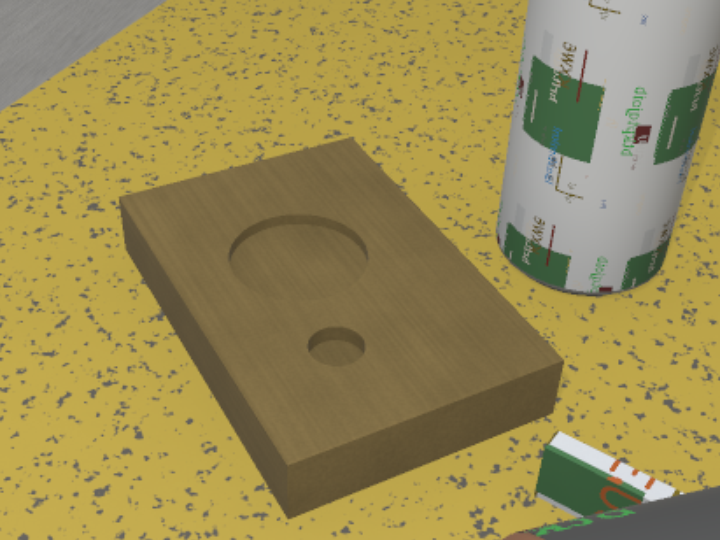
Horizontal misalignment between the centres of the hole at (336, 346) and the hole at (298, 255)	38 millimeters
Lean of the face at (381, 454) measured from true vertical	0°
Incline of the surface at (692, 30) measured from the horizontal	90°
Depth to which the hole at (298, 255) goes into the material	4 millimeters
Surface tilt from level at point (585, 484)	90°
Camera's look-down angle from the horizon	39°
